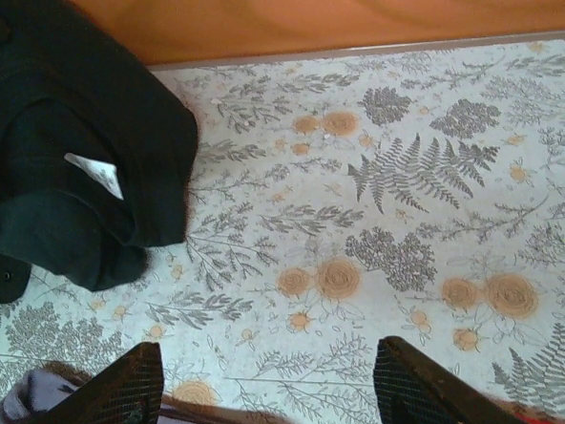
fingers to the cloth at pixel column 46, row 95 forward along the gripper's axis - 213 mm
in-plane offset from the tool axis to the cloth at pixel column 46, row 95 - Left: 159 mm / up: 40 mm
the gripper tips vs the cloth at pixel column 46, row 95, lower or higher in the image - Lower
